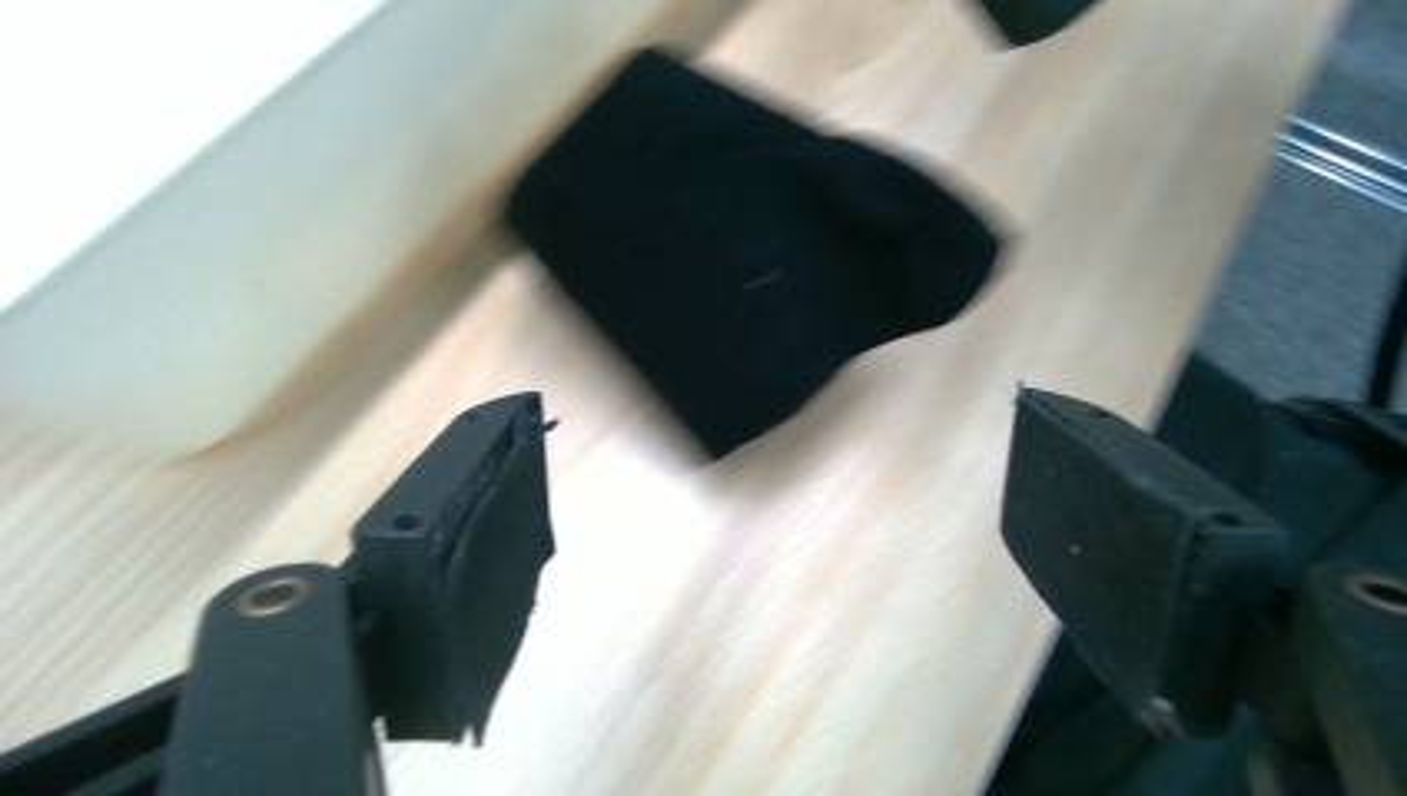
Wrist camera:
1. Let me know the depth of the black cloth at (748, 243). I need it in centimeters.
16.9cm.
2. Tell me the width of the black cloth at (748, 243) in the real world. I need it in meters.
0.092m.
